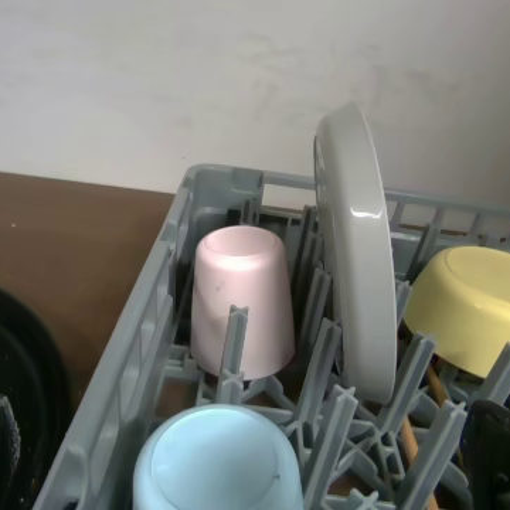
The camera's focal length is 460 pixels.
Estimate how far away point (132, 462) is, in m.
0.23
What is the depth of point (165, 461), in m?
0.16
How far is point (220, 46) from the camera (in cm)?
53.3
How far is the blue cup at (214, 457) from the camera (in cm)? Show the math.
Physical size ≈ 5.5 cm
Edges: (139, 457), (295, 457)
Apparent size = 295 − 139 = 156 px
Depth = focal length × physical size / apparent size = 460 × 5.5 / 156 = 16.2 cm
